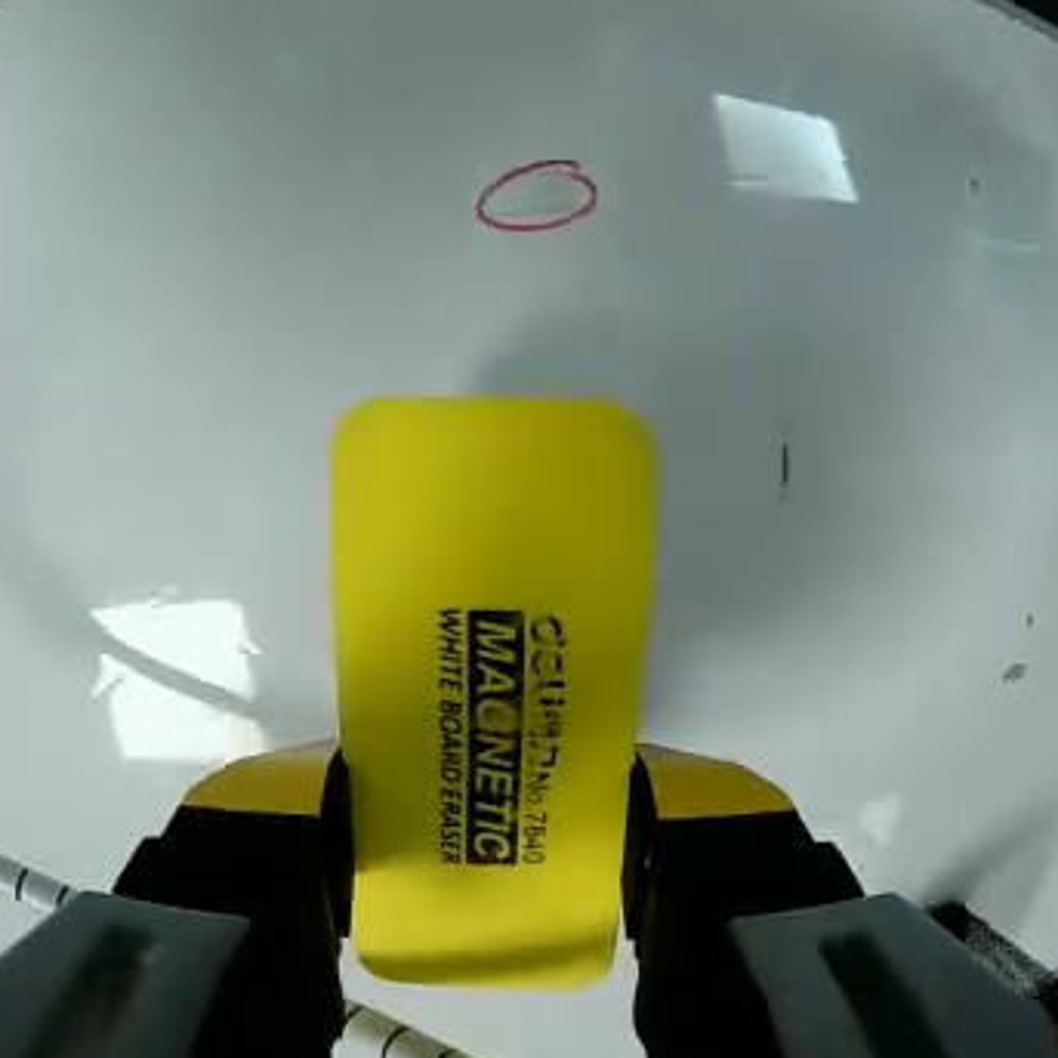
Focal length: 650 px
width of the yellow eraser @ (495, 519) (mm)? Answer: approximately 47 millimeters
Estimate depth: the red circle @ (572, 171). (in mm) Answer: approximately 176 millimeters
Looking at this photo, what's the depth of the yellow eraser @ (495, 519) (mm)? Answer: approximately 98 millimeters
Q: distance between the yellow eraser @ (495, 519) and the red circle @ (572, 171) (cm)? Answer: approximately 12.5 centimeters
